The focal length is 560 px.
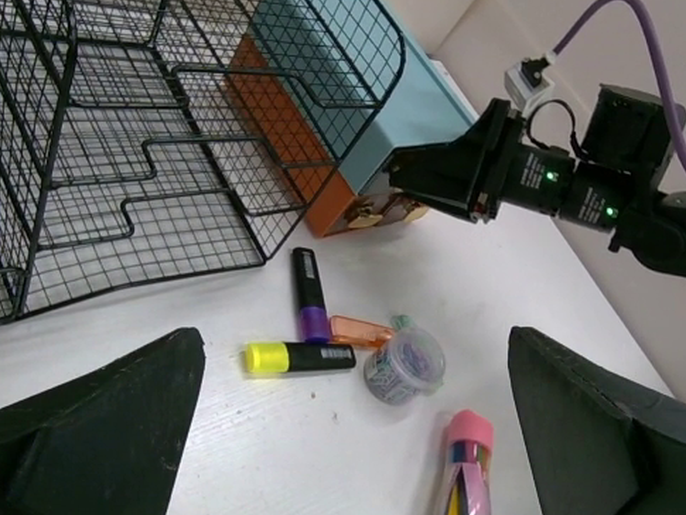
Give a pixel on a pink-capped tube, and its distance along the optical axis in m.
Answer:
(464, 483), 0.461 m

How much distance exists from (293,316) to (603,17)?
0.66 metres

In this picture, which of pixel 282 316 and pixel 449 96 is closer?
pixel 282 316

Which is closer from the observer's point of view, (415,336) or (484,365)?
(415,336)

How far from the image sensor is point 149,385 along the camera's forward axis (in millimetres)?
115

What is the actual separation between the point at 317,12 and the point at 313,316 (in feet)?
0.91

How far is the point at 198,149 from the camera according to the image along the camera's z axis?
1.903 ft

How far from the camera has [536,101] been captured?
1.665 ft

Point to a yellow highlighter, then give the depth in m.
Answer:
(296, 355), 0.478 m

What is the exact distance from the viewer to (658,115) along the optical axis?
0.42 meters

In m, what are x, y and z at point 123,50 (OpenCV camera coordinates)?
(-0.226, -0.214, 0.591)

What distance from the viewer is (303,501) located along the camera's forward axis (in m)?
0.42

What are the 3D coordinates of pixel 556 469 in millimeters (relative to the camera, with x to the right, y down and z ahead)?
(43, 42, 106)

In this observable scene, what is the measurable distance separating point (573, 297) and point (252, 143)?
1.645 ft

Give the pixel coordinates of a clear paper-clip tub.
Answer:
(405,364)

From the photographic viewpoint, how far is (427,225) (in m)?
0.71

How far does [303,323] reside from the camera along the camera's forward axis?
20.06 inches

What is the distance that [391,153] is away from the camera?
0.50 metres

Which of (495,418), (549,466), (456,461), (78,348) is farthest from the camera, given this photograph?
(495,418)

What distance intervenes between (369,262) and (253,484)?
278 millimetres
